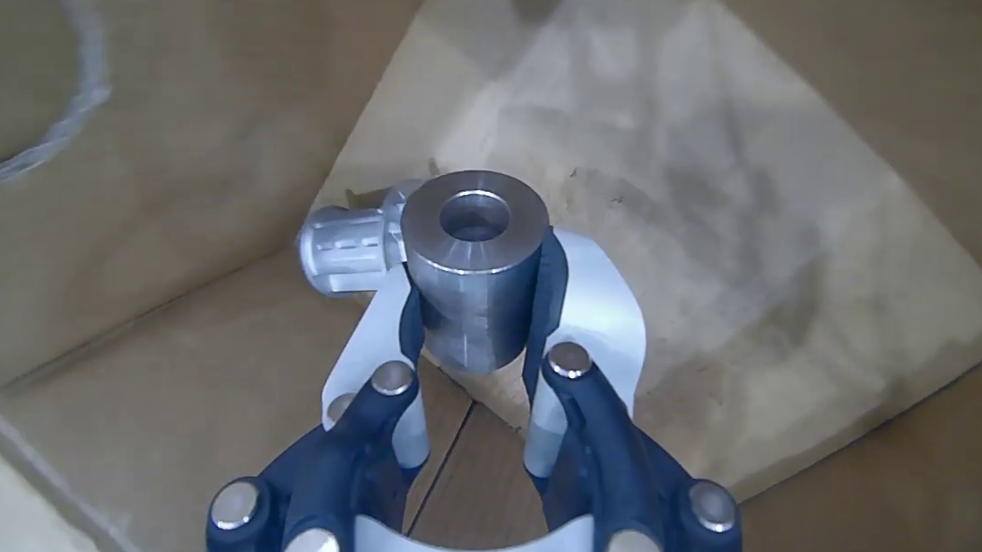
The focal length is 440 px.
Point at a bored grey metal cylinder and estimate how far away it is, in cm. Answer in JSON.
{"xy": [473, 228], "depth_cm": 12.5}
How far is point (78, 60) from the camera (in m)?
0.088
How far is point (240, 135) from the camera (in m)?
0.153
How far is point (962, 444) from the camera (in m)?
0.172
